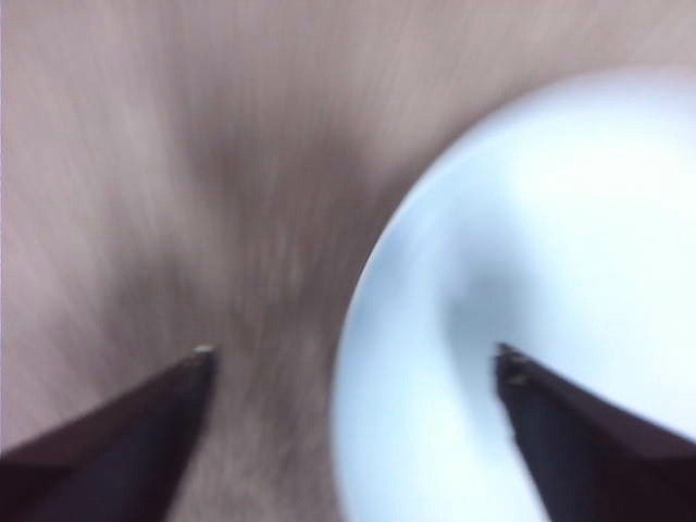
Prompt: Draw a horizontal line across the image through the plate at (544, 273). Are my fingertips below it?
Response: Yes.

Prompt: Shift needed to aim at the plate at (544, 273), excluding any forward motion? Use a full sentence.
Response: The planar move that aligns the end effector with the plate at (544, 273) is 7.1 centimetres right and 0.2 centimetres up.

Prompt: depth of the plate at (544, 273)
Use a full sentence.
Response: The plate at (544, 273) lies at roughly 18.8 centimetres from the camera.

